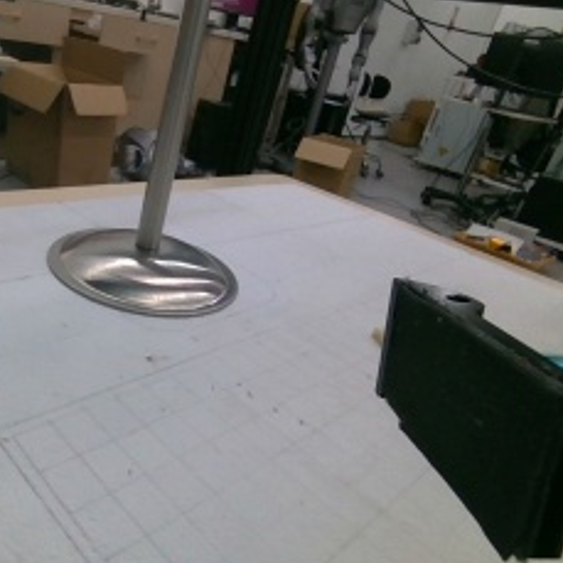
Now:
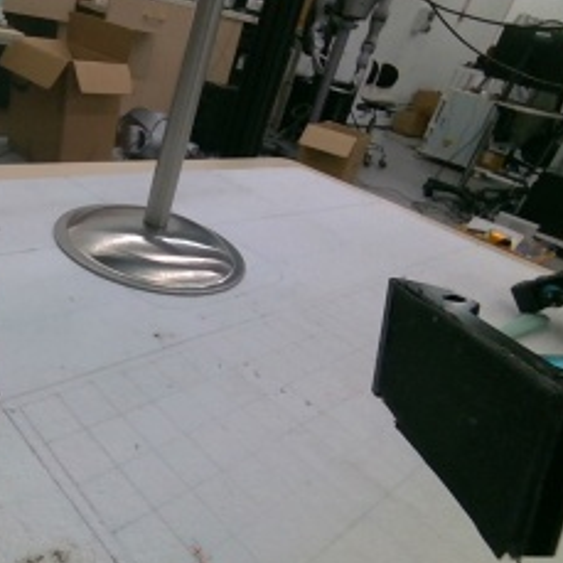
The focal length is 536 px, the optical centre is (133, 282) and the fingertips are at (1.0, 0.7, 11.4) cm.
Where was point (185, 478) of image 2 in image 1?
[178, 502]
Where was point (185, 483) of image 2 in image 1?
[178, 507]
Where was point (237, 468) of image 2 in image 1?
[230, 490]
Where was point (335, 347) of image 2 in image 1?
[329, 364]
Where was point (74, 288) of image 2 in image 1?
[68, 314]
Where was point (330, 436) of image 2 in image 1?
[324, 454]
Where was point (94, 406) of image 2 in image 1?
[87, 433]
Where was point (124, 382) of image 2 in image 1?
[117, 407]
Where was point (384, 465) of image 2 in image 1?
[378, 482]
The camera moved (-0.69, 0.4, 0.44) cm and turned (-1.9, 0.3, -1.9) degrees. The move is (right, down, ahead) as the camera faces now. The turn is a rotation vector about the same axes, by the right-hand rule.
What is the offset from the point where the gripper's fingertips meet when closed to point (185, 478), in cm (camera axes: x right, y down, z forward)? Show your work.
Match in image 1: (178, 502)
Lens distortion: small
With the camera's turn undone = (178, 502) rotated by (1.9, -0.3, 1.9) degrees = (168, 483)
Parallax in x = 168 - 185 = -17 px
Pixels from centre = 168 - 133 = 35 px
Depth = (focal length * move right - pixels from centre * move ahead) / parallax = (536 * (-0.69) - 35 * 0.44) / (-17) = (-369.84 - 15.4) / (-17) = -385.24 / (-17) = 22.7 cm
Right of the camera = (x - centre x) * depth / focal length = (185 - 133) * 22.7 / 536 = 2.2 cm
Down from the camera = (y - centre y) * depth / focal length = (478 - 282) * 22.7 / 536 = 8.3 cm
Offset = (right, down, depth) - fingertips = (2.2, 8.3, 22.7) - (1.0, 0.7, 11.4) = (1.2, 7.6, 11.3) cm
Would the fingertips close on that exact spot? no
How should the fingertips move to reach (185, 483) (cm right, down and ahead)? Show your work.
Match in image 1: (178, 507)
Lens distortion: small
With the camera's turn undone = (178, 507) rotated by (1.9, -0.3, 1.9) degrees = (168, 488)
Parallax in x = 168 - 185 = -17 px
Pixels from centre = 168 - 133 = 35 px
Depth = (focal length * move right - pixels from centre * move ahead) / parallax = (536 * (-0.69) - 35 * 0.44) / (-17) = (-369.84 - 15.4) / (-17) = -385.24 / (-17) = 22.7 cm
Right of the camera = (x - centre x) * depth / focal length = (185 - 133) * 22.7 / 536 = 2.2 cm
Down from the camera = (y - centre y) * depth / focal length = (483 - 282) * 22.7 / 536 = 8.5 cm
Offset = (right, down, depth) - fingertips = (2.2, 8.5, 22.7) - (1.0, 0.7, 11.4) = (1.2, 7.8, 11.3) cm
Would the fingertips close on that exact spot? no
